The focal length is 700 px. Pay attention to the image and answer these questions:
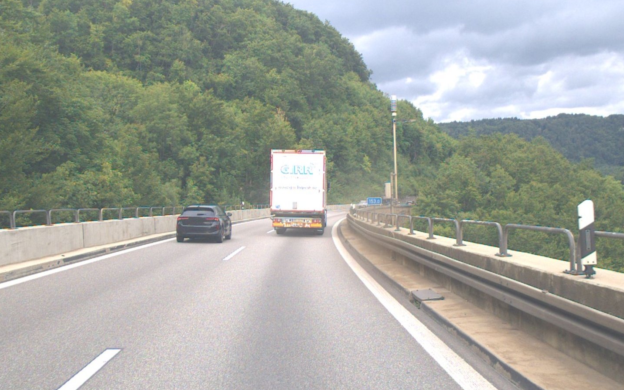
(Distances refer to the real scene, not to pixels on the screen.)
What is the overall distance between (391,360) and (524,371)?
1.40m

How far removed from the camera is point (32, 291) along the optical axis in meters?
11.9

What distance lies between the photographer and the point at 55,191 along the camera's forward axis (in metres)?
24.5

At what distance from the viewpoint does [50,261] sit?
16012 millimetres

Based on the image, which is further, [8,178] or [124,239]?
[124,239]

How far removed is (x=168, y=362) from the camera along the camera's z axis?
684cm

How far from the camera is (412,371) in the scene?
258 inches

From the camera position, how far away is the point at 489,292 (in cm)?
936

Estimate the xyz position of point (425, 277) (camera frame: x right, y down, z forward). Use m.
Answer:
(2.15, 1.49, 13.36)

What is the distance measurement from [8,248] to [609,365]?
13.0 metres

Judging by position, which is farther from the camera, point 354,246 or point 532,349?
point 354,246

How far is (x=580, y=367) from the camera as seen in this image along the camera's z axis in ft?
20.2

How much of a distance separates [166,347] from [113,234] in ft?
55.6

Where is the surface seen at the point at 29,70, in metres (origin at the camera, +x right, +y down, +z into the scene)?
(-9.88, -4.16, 24.42)

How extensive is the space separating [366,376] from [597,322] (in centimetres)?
201

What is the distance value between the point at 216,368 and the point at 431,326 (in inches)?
135

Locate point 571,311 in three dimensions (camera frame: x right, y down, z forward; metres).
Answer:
(2.36, 1.02, 6.48)

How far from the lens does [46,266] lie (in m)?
15.7

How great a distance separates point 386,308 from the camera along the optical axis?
10632mm

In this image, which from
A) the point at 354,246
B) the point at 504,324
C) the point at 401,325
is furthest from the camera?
the point at 354,246

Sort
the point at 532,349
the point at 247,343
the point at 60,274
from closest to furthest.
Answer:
the point at 532,349 → the point at 247,343 → the point at 60,274

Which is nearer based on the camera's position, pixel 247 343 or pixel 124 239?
pixel 247 343

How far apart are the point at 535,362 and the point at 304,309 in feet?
14.6
